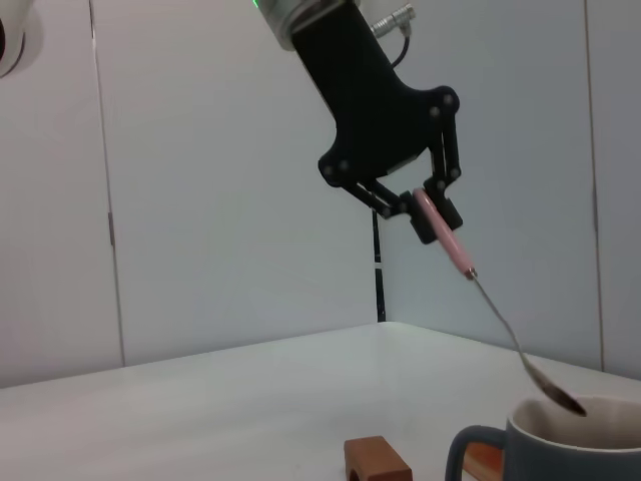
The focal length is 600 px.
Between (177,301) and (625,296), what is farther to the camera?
(177,301)

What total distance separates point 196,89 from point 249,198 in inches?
6.83

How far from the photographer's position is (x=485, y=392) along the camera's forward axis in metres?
0.609

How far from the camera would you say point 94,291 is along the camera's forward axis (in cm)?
81.8

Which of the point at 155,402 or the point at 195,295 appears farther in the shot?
the point at 195,295

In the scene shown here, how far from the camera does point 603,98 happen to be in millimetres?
639

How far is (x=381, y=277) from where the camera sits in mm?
1016

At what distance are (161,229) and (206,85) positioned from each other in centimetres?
21.9

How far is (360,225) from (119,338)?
16.05 inches

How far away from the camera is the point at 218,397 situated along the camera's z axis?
63.9 centimetres

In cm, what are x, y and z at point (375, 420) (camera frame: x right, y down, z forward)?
(4.3, 16.1, 54.7)

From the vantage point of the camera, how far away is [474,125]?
810 millimetres

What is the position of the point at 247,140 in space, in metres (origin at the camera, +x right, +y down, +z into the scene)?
(-0.119, -0.152, 0.911)

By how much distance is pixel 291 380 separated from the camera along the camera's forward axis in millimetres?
690

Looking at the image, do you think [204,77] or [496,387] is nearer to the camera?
[496,387]

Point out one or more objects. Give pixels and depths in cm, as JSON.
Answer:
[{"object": "cup", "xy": [575, 453], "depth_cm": 25.4}, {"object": "spoon", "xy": [493, 313], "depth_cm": 80.1}]

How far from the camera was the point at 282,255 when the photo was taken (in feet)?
3.073

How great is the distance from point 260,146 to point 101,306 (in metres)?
0.323
